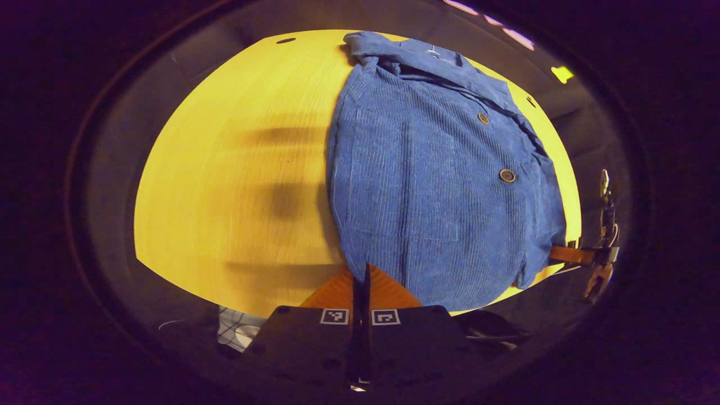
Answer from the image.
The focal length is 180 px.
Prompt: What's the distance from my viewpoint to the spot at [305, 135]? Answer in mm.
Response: 168

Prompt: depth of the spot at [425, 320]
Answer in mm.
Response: 65

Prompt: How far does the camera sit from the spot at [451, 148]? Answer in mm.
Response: 178

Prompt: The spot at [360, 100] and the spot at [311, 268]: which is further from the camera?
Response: spot at [360, 100]

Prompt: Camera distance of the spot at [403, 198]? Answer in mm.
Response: 158

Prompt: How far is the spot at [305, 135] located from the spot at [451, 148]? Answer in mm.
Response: 162

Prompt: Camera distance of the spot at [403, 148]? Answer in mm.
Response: 169

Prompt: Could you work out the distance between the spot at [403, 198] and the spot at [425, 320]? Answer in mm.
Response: 117

